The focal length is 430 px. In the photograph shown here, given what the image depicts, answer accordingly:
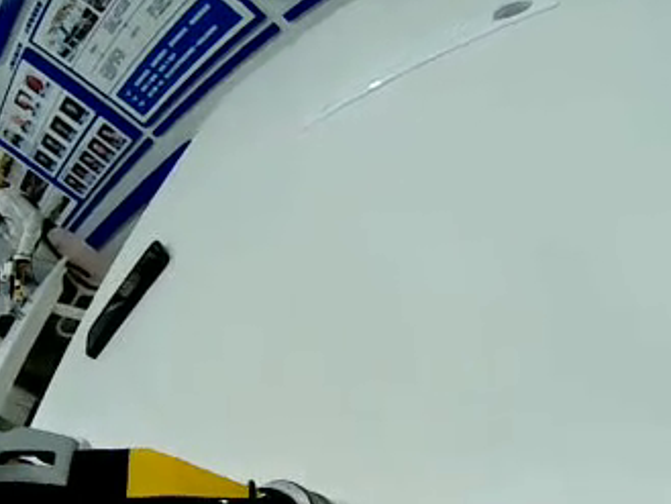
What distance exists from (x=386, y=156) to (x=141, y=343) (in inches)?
10.60

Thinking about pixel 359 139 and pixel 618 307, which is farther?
pixel 359 139

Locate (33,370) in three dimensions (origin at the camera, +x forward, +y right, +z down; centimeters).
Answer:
(200.3, -175.0, 63.3)

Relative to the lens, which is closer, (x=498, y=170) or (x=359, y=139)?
(x=498, y=170)

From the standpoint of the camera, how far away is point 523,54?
264 mm

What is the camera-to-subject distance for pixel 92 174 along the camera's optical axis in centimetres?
291.3

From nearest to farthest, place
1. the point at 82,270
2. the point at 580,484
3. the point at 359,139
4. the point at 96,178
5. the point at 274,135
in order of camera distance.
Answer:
the point at 580,484, the point at 359,139, the point at 274,135, the point at 82,270, the point at 96,178

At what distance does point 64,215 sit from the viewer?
326.7 centimetres

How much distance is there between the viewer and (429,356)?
15.9 cm

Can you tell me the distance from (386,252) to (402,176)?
0.061 meters

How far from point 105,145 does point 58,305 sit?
1468mm

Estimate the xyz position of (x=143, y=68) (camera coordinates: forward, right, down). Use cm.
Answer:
(224.2, -105.7, -115.2)

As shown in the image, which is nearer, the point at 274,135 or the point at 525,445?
the point at 525,445

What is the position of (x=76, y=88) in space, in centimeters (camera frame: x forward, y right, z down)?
(233.9, -159.7, -117.1)

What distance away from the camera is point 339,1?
6.199ft

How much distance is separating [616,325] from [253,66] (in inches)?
94.74

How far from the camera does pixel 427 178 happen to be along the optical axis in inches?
9.42

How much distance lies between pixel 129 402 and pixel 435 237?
0.264 m

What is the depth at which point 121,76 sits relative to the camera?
7.491 ft

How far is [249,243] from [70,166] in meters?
3.255

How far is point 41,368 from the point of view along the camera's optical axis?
1.989 metres

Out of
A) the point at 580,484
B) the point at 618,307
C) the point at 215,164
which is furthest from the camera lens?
the point at 215,164

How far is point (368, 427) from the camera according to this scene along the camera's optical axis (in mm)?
153
